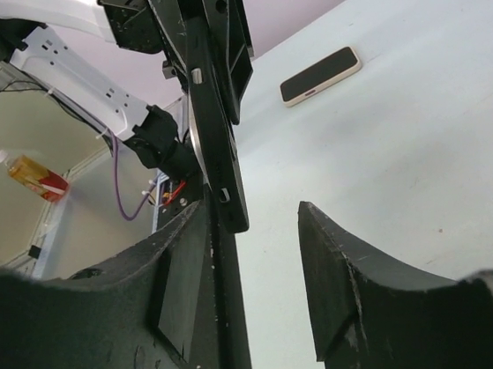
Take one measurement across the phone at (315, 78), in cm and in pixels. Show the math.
Physical span: about 14.6 cm
Edge pixels: (282, 96), (357, 56)
Apparent span = sqrt((357 - 282)^2 + (96 - 56)^2) = 85 px
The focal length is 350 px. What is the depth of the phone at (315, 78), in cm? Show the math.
Depth = focal length * physical span / apparent span = 350 * 14.6 / 85 = 60.1 cm
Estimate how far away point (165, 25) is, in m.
0.24
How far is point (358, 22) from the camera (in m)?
0.67
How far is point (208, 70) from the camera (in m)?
0.17
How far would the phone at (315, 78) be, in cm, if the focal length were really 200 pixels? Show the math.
Depth = focal length * physical span / apparent span = 200 * 14.6 / 85 = 34.4 cm
